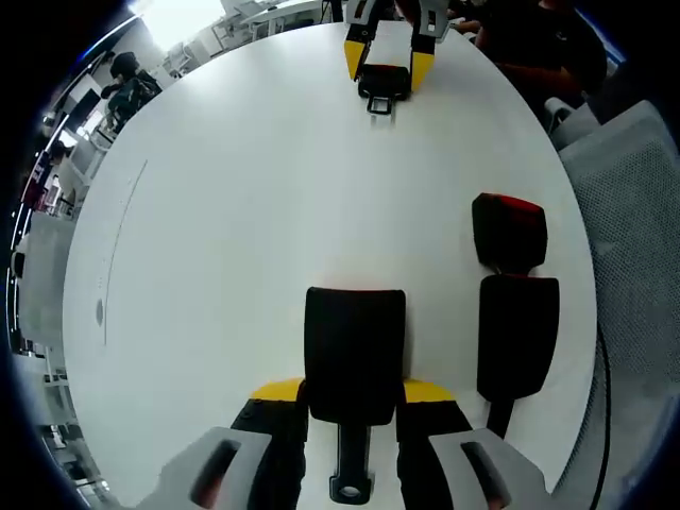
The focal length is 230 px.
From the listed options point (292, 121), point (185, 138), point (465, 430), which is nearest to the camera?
point (465, 430)

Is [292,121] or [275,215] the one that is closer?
[275,215]

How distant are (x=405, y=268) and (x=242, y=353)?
4.89 inches

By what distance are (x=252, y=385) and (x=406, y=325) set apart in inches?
4.41

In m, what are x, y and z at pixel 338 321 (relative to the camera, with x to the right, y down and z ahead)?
(-0.005, 0.024, 0.102)

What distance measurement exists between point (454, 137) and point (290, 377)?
8.91 inches

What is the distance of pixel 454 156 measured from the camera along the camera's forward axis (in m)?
0.15

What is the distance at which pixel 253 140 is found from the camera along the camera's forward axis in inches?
6.96

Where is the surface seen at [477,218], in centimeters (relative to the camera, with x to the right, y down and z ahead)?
(8.3, -3.3, 12.8)

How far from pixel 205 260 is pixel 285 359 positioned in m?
0.10

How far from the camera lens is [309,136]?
0.17 m

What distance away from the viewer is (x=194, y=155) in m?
0.19

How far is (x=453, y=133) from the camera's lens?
15.7cm

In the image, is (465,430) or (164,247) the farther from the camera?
(164,247)

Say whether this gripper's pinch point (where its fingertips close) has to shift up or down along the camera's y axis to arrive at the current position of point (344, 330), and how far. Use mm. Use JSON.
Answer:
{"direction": "up", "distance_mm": 30}

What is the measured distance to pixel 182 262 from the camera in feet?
0.52

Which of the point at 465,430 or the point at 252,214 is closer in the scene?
the point at 465,430

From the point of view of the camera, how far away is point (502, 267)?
11.9 centimetres

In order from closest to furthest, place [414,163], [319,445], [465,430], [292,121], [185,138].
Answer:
[465,430], [319,445], [414,163], [292,121], [185,138]

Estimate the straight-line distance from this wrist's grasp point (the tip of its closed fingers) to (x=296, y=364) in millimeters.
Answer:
41

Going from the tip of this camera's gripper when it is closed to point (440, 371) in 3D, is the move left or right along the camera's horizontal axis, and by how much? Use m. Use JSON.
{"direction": "right", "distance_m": 0.053}

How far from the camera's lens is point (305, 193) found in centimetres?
15.6

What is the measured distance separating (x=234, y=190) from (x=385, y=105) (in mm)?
157

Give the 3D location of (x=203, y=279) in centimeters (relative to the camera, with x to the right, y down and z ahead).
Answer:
(-11.6, 0.8, 15.1)

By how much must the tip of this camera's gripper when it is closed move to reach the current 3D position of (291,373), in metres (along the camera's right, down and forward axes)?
(-0.041, 0.009, 0.015)

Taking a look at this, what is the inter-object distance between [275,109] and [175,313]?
0.726 feet

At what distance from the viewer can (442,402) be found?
7.3 cm
